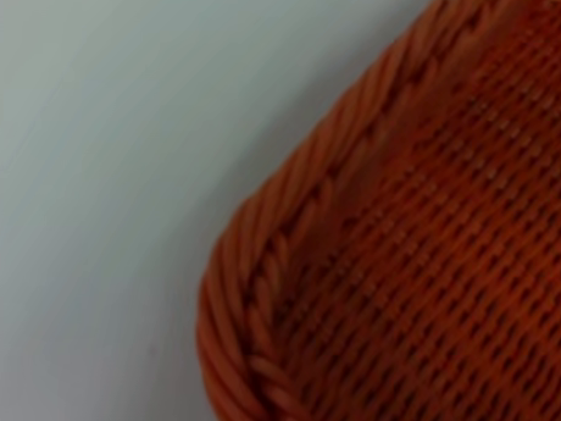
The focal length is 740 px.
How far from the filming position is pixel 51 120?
0.212 metres

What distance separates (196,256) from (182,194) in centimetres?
2.0

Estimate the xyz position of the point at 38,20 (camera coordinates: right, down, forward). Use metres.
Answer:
(-0.072, -0.057, 0.216)

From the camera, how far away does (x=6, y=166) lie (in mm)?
204

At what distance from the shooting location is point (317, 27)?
0.261 meters

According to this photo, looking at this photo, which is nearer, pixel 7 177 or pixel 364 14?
pixel 7 177

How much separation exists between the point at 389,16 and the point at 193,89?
0.287ft

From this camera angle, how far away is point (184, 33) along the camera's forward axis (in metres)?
0.237

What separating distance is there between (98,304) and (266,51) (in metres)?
0.102

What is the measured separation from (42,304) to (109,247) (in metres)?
0.025

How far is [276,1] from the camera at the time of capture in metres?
0.256

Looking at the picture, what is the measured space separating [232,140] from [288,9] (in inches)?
2.17

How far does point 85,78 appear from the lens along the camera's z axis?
219mm

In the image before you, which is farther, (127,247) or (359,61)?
(359,61)

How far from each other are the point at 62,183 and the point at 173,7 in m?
0.070

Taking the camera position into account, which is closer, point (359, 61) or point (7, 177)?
point (7, 177)

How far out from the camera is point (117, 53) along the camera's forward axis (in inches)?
8.86

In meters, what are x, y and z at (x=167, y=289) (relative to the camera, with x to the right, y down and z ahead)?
(-0.033, 0.023, 0.217)

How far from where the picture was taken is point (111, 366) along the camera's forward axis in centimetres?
20.6

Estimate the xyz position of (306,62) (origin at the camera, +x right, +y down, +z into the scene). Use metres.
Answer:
(0.009, -0.051, 0.256)

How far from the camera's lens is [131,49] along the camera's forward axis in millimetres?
227
